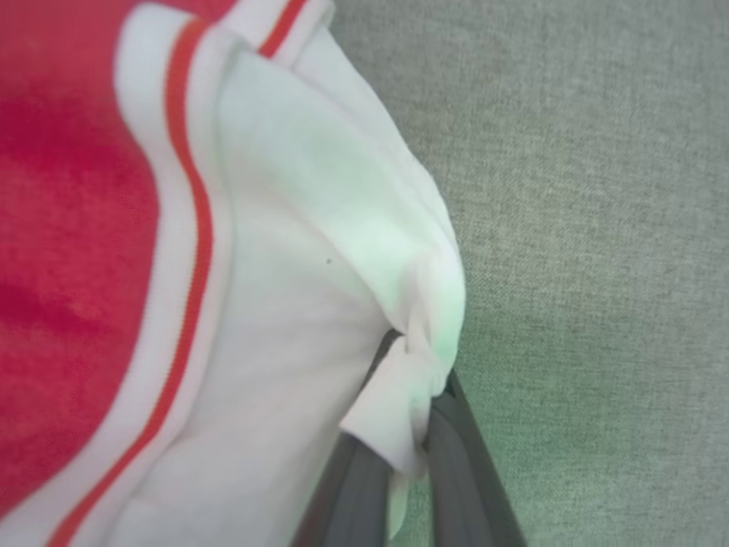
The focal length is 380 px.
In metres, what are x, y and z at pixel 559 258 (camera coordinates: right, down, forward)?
(0.054, -0.004, 0.099)

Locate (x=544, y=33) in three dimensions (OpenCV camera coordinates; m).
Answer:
(0.050, -0.068, 0.098)

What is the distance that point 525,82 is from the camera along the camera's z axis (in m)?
0.098

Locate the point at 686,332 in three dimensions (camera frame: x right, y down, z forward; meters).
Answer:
(0.099, 0.018, 0.103)

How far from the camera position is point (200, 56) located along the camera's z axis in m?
0.081

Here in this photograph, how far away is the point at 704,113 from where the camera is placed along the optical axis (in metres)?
0.104

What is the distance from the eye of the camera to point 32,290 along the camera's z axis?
0.089m

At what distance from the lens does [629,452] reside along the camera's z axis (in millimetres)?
103

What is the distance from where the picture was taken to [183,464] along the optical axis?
9.2 cm

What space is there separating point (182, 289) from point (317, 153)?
44 millimetres

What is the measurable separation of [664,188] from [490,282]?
6.4cm

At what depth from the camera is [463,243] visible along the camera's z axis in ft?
0.316

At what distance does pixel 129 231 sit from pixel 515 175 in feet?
0.315

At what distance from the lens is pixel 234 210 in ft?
0.294

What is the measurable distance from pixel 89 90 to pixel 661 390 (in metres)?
0.168

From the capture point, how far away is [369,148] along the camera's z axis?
83 millimetres

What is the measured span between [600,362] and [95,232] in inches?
5.27
